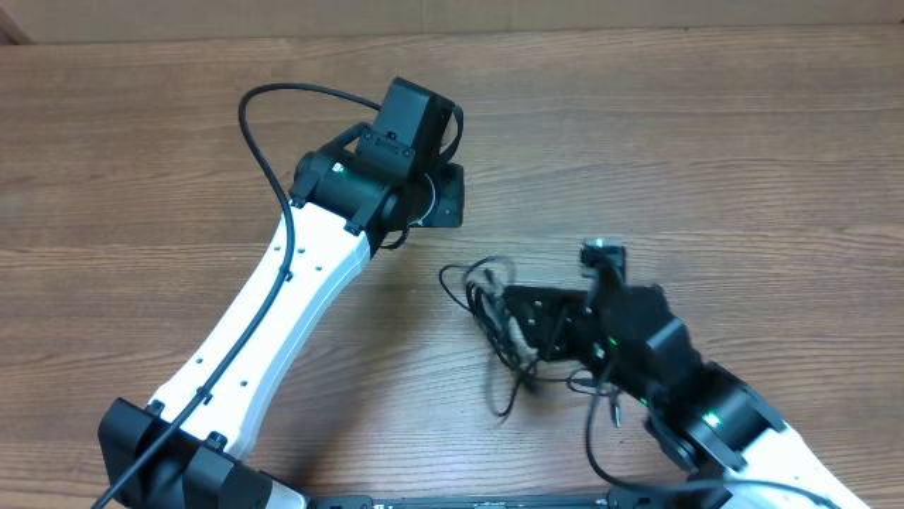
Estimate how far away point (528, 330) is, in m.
0.677
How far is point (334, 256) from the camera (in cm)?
45.8
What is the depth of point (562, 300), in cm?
65.1
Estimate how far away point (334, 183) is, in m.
0.480
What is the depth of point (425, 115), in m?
0.536
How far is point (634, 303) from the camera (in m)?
0.543
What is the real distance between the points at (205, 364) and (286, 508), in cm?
27.8
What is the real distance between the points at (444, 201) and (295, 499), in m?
0.338
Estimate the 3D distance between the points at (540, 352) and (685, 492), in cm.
24.1
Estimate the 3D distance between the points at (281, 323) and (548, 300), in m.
0.300
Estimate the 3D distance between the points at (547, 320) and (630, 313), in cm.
12.3
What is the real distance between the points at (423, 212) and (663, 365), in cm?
25.6
